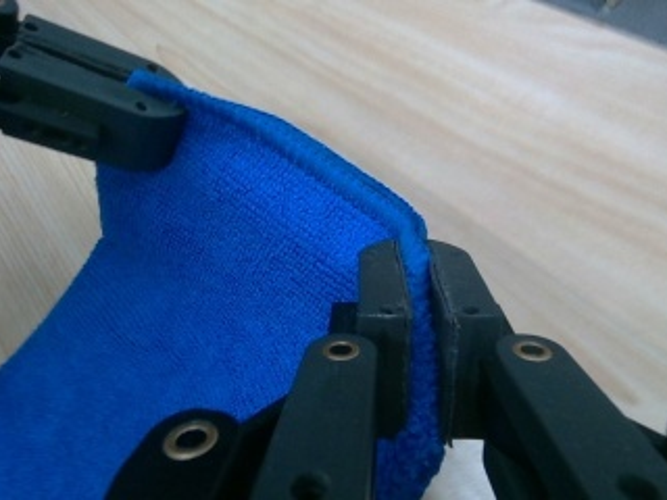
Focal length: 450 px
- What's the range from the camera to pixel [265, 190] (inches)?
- 4.4 inches
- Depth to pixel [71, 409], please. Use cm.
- 15.3 centimeters
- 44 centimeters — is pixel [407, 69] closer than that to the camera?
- Yes
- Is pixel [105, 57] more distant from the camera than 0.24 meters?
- No
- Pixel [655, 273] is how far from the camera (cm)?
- 17.0 centimeters
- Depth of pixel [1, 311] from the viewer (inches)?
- 8.3 inches
